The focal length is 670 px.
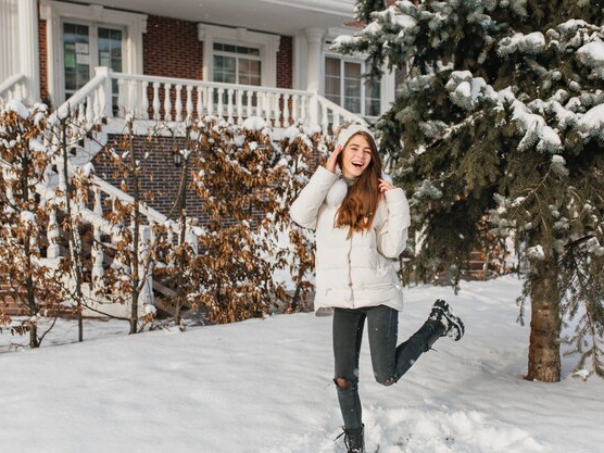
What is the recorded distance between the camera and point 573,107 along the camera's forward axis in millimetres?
4502

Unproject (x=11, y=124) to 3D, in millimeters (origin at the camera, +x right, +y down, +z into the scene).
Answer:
(-2696, -948, 6255)

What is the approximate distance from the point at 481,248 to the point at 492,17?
1879mm

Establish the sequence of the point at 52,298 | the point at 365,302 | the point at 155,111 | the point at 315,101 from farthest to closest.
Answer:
the point at 315,101 → the point at 155,111 → the point at 52,298 → the point at 365,302

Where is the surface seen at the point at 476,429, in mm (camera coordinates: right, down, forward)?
(1158, 1349, 4404)

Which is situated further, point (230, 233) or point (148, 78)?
point (148, 78)

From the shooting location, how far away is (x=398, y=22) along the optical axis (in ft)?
15.9

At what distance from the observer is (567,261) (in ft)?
16.7

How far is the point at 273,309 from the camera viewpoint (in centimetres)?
814

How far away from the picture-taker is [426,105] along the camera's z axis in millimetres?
5069

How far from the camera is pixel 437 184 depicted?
5.04 metres

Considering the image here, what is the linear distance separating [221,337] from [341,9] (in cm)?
1212

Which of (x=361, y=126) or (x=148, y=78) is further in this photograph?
(x=148, y=78)

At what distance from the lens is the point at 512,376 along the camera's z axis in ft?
19.3

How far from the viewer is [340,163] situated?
12.8 feet

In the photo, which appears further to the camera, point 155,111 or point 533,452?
point 155,111

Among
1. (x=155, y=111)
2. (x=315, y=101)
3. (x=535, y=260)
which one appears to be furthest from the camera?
(x=315, y=101)

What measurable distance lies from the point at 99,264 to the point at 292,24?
38.4 feet

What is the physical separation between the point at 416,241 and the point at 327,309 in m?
1.91

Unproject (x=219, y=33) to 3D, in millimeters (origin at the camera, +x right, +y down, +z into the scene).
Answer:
(-2079, -4906, 16974)

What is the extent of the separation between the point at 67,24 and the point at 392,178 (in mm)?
12216

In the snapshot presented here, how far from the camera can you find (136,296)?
259 inches

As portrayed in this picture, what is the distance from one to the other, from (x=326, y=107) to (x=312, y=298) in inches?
300
